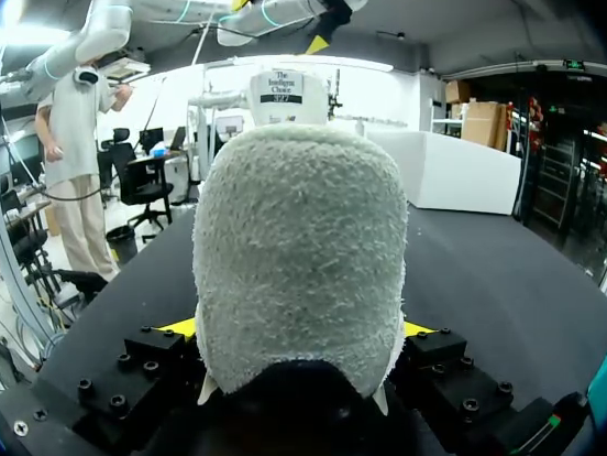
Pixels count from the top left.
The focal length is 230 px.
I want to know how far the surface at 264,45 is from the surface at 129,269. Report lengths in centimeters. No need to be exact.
Roughly 489 cm.
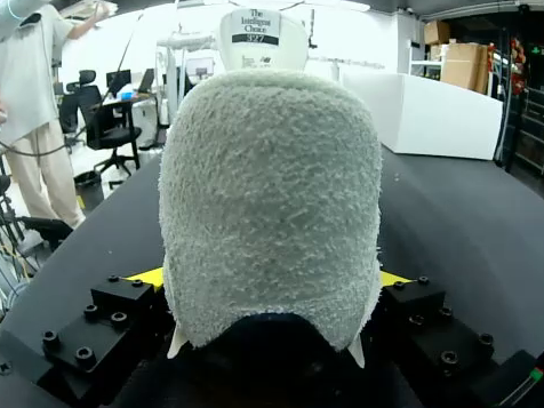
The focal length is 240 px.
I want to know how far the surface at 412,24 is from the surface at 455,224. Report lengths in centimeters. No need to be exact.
Roughly 546 cm.
